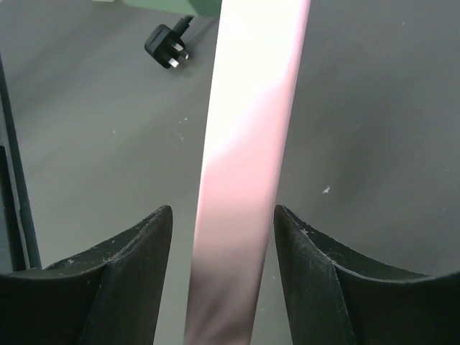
[request] A bar sliding in from the left side of the image would reach which one last, the pink strip or the black plug?
[reply] The pink strip
[request] Moving leftward in the image from the black plug, is the gripper heading toward or away from the pink strip?
[reply] Away from
[request] First claim: the black plug is closer to the camera than the pink strip. Second claim: the pink strip is closer to the camera than the black plug. Which should be accepted, the first claim or the second claim?
[reply] The second claim
